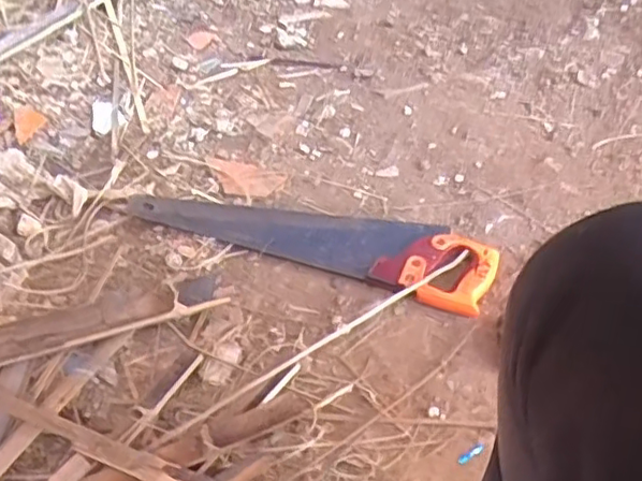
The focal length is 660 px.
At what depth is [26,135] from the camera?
1106 mm

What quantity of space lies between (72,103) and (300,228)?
55.3cm

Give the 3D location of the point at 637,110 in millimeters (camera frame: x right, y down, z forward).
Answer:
(606, -250, 1269)

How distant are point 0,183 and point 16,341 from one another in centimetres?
35.8

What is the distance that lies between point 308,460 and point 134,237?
16.85 inches

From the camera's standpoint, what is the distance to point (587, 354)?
348 mm

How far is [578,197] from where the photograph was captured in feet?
3.540

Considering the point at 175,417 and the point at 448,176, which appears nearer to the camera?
the point at 175,417

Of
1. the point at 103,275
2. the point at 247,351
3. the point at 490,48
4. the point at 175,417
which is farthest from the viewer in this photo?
the point at 490,48

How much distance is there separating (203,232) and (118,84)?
459 mm

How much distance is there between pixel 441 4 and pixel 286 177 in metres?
0.793

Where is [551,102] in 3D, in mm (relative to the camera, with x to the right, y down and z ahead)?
(441, -264, 1270)

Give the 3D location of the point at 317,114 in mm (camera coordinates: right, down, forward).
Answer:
(-7, -228, 1196)

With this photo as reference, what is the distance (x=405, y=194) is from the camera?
3.431ft

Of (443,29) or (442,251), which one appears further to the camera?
(443,29)

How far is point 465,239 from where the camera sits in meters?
0.931

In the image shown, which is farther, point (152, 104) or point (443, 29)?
point (443, 29)

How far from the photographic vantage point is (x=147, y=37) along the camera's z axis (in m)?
1.396

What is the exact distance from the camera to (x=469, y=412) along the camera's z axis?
0.775 meters

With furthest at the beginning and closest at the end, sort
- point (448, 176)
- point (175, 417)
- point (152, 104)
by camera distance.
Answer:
point (152, 104)
point (448, 176)
point (175, 417)

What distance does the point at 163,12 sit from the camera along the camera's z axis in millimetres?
1495

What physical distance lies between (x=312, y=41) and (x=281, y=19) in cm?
12.0

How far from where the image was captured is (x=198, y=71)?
1.324 meters
